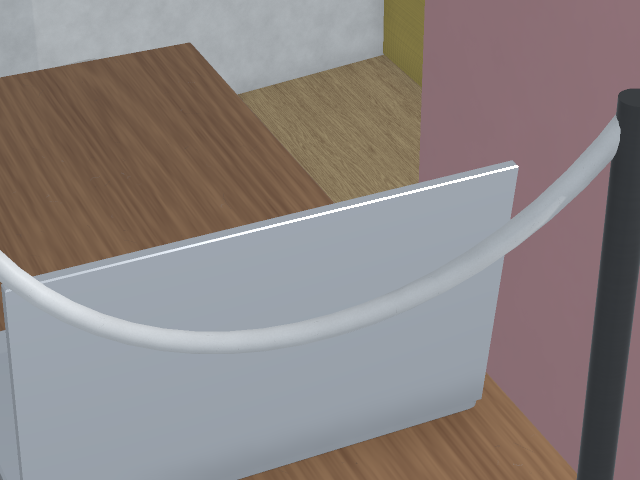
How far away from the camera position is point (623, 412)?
1620mm

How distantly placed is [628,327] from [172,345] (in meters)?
0.227

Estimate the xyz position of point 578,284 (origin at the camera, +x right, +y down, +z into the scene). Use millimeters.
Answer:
(272, 47, 1648)

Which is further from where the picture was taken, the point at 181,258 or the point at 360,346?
the point at 360,346

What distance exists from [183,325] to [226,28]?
2.584m

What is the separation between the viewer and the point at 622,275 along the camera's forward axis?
0.748 metres

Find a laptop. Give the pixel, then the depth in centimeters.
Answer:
(265, 395), 105.7 centimeters

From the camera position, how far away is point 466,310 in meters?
1.095

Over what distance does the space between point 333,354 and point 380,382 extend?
0.056 m

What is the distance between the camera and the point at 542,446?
44.45 inches

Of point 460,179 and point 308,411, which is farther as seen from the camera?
point 308,411

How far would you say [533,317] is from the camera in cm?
175.9

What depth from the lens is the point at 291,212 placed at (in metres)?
1.410

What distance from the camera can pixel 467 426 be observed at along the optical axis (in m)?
1.149

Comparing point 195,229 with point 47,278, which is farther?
point 195,229

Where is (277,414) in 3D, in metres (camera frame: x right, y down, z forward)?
(-0.029, 0.120, 1.074)

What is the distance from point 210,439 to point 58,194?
450 millimetres

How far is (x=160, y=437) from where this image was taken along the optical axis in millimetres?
1036
